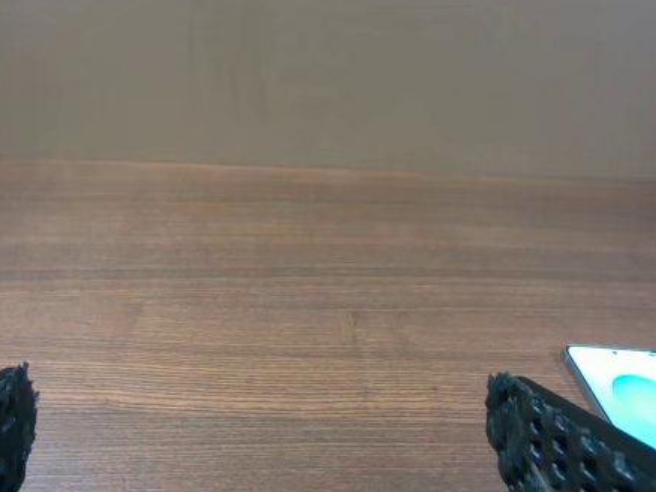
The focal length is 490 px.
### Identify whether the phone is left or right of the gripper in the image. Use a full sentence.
Aligning the TCP with the phone requires a shift to the right.

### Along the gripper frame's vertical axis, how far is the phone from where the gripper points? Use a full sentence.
The gripper's vertical error to the phone, expressed in its own frame, is 170 millimetres down.

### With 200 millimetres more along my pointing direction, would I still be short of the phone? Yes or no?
No

